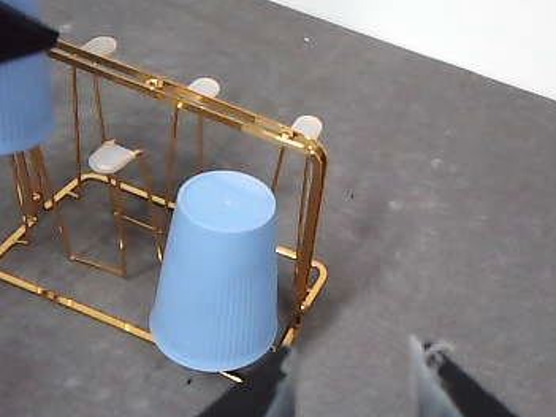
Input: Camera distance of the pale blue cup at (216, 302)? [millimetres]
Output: 411 mm
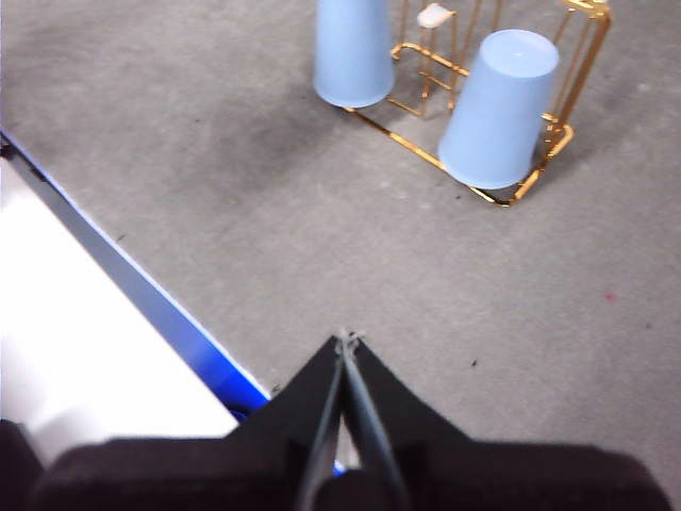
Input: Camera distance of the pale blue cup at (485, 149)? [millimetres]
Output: 386 mm
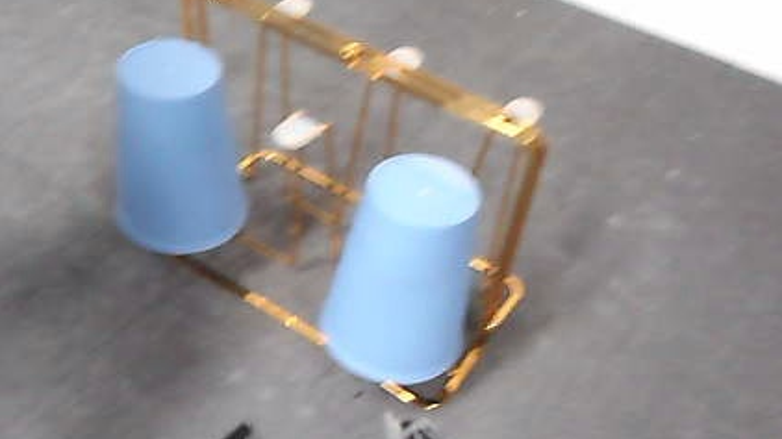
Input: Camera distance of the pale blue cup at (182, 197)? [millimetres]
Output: 474 mm
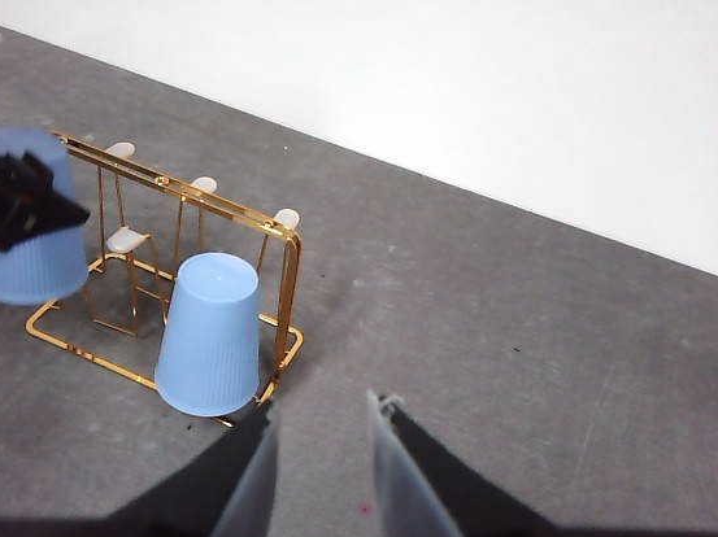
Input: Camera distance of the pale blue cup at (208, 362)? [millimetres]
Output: 411 mm
